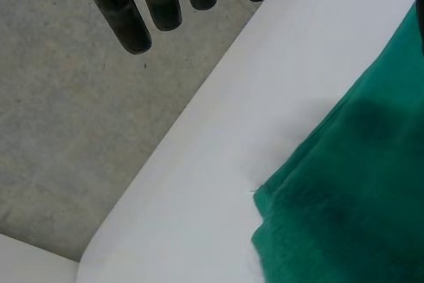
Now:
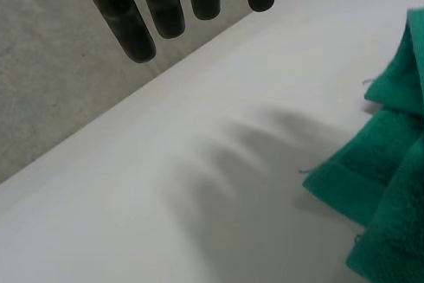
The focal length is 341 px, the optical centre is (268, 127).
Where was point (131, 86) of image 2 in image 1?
[236, 28]
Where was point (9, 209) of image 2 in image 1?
[196, 133]
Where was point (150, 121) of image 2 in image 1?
[278, 39]
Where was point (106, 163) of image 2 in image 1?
[260, 76]
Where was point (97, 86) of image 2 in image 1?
[212, 35]
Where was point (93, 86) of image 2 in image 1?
[208, 35]
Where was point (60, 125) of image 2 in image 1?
[194, 74]
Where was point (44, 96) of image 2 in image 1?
[177, 54]
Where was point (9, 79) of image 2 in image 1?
[151, 47]
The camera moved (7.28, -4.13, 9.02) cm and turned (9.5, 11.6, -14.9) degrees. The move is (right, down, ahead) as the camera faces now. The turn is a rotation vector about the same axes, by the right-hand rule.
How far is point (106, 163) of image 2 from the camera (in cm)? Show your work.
Match in image 1: (260, 76)
Lens distortion: small
Corrected for the turn = (260, 76) rotated by (-9.5, -11.6, 14.9) degrees = (197, 123)
Shift in x = 197 - 106 = 91 px
Pixels from centre = 197 - 268 = -71 px
Depth = (focal length * move right - pixels from centre * move ahead) / shift = (341 * 7.28 - (-71) * 9.02) / 91 = (2482.48 - (-640.42)) / 91 = 3122.9 / 91 = 34.3 cm
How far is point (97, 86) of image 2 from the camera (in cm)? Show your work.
Match in image 1: (212, 35)
Lens distortion: small
Corrected for the turn = (212, 35) rotated by (-9.5, -11.6, 14.9) degrees = (161, 70)
Shift in x = 161 - 97 = 64 px
Pixels from centre = 161 - 268 = -107 px
Depth = (focal length * move right - pixels from centre * move ahead) / shift = (341 * 7.28 - (-107) * 9.02) / 64 = (2482.48 - (-965.14)) / 64 = 3447.62 / 64 = 53.9 cm
